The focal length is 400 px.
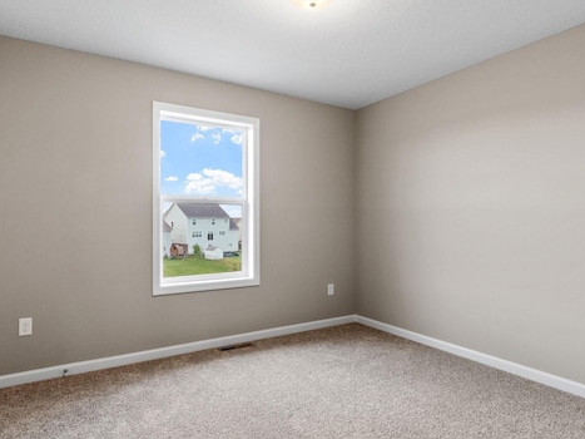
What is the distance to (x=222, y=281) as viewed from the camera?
3.67 meters

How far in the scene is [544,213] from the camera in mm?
2890

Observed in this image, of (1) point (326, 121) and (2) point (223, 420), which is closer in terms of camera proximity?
(2) point (223, 420)

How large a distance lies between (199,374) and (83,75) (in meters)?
2.43

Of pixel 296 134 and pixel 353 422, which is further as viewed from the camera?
pixel 296 134

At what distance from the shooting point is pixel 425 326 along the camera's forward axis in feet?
12.4

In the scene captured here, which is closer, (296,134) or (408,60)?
(408,60)

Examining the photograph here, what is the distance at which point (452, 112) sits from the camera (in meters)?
3.52

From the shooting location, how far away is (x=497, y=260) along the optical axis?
3210mm

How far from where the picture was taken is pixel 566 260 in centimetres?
278

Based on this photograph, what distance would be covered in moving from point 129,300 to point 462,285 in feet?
9.14

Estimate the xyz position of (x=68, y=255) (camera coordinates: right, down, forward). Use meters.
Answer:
(-1.67, 0.26, 2.92)

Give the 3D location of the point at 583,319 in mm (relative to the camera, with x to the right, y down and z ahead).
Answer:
(1915, 654, 2711)

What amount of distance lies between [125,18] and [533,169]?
301cm

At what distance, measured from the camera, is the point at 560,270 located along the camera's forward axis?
281 centimetres

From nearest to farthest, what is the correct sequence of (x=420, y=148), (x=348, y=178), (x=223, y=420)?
(x=223, y=420)
(x=420, y=148)
(x=348, y=178)

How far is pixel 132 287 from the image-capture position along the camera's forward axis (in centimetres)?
319

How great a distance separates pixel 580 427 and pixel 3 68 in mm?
4247

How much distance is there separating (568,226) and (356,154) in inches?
89.4

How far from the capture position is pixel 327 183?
438 centimetres

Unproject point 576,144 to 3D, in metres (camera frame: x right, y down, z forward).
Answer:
(1.90, -0.50, 2.71)

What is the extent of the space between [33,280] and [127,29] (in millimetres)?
1878

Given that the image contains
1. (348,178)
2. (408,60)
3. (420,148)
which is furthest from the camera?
(348,178)
